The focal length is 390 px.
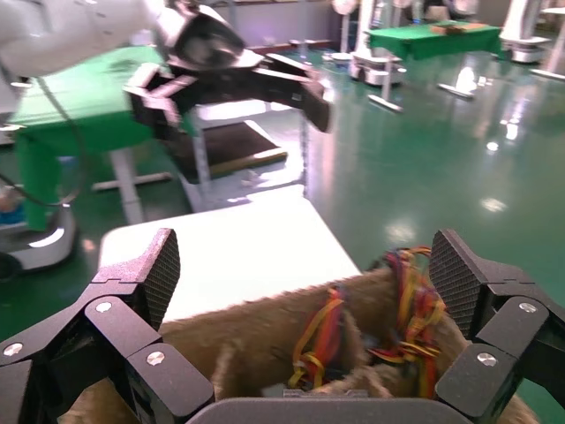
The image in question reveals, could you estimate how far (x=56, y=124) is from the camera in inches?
50.77

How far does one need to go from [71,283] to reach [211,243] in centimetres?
121.1

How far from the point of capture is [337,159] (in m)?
2.889

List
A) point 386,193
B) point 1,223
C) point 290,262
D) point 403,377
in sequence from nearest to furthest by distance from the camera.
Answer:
point 403,377
point 290,262
point 1,223
point 386,193

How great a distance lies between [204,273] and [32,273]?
58.37 inches

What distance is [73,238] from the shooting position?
2.048 metres

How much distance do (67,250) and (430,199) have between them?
2089mm

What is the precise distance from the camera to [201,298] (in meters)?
0.851

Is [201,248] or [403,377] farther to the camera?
[201,248]

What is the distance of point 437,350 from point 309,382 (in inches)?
5.73

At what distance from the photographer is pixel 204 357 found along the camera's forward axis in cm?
44.5

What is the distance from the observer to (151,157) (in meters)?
2.945

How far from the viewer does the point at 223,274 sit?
0.916 metres

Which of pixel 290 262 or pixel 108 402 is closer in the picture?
pixel 108 402

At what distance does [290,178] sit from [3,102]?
269.8 cm

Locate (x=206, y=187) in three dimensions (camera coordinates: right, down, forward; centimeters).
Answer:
(-34.3, -10.9, 172.6)

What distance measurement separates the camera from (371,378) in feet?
1.275

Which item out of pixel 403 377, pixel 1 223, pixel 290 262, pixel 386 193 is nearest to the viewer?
pixel 403 377

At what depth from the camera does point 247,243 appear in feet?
3.323

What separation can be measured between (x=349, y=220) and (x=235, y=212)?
4.047 ft

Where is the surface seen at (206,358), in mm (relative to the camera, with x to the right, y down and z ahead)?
(-89, 171, 446)

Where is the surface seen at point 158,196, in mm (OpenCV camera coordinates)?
(-802, -100, 2482)

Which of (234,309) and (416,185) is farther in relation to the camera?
(416,185)
